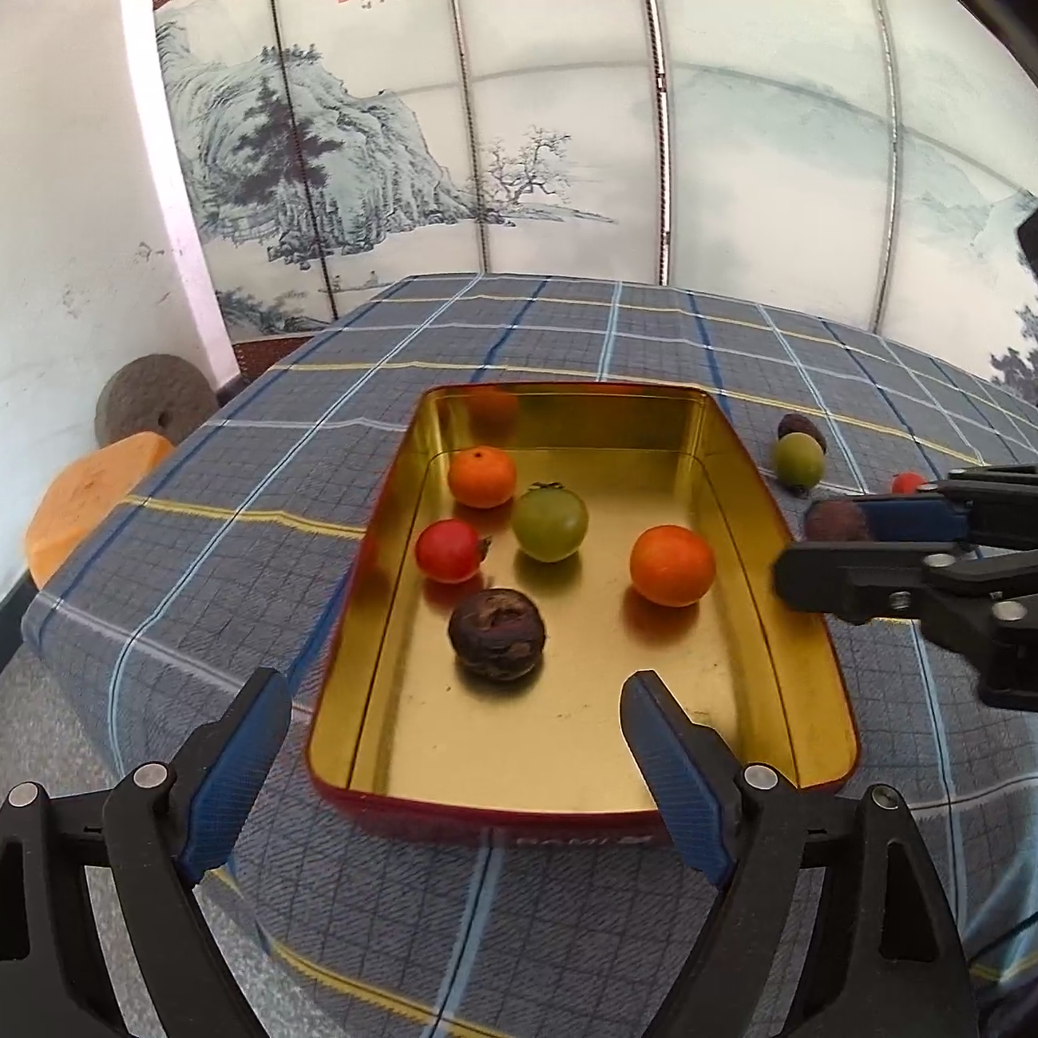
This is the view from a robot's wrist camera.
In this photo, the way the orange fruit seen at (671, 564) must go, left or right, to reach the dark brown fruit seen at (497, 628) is left.
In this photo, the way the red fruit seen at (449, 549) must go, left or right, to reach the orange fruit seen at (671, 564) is right.
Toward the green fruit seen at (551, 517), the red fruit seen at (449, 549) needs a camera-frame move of 47 millimetres right, 15 millimetres up and 2 millimetres forward.
